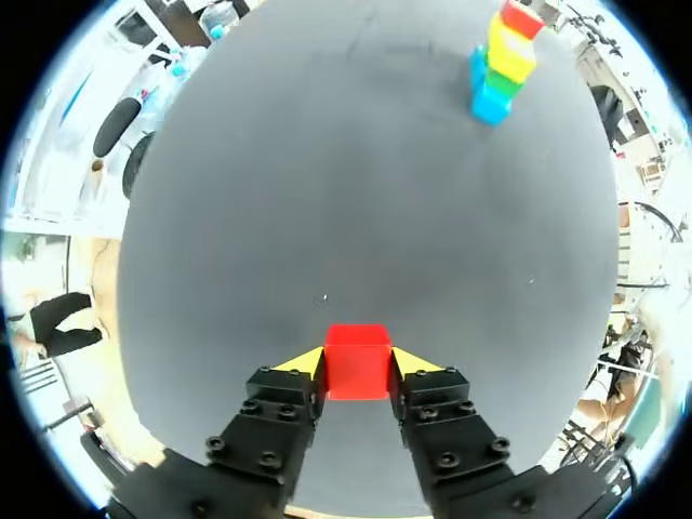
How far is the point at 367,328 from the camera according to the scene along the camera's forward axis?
0.122m

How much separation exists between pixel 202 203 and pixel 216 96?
130mm

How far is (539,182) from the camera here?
0.551 feet

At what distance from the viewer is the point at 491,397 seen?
17.1 centimetres

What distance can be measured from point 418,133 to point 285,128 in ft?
0.375

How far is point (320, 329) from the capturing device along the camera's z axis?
0.552 ft

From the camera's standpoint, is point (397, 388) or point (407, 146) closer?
point (397, 388)

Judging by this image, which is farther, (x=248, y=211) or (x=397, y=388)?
(x=248, y=211)

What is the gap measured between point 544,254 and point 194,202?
0.338m

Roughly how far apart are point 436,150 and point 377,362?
167 mm

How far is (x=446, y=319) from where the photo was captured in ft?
0.555

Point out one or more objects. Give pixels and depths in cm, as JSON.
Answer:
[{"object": "red cube", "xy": [357, 357], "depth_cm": 9.9}]

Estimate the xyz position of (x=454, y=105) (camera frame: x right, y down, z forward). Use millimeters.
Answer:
(95, -154, 166)

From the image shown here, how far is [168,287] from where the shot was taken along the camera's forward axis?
0.165 meters

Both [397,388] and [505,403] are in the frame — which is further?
[505,403]

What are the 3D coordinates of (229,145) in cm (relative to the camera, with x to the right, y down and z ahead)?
(-11.6, -10.9, 16.3)

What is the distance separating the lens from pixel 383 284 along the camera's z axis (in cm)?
16.8

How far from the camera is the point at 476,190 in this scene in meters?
0.167
